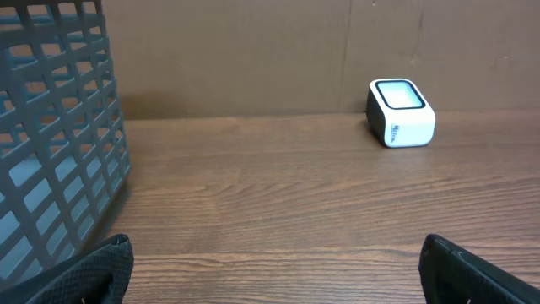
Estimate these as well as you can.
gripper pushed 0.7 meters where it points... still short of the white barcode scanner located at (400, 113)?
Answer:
No.
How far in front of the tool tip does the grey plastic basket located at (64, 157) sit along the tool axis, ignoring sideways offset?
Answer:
0.131 meters.
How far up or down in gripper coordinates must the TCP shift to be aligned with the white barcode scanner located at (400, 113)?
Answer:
Down by 0.071 meters.
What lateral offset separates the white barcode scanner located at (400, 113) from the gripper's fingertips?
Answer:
Right by 0.216 meters.
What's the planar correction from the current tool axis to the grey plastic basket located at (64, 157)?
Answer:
Left by 0.173 meters, down by 0.031 meters.
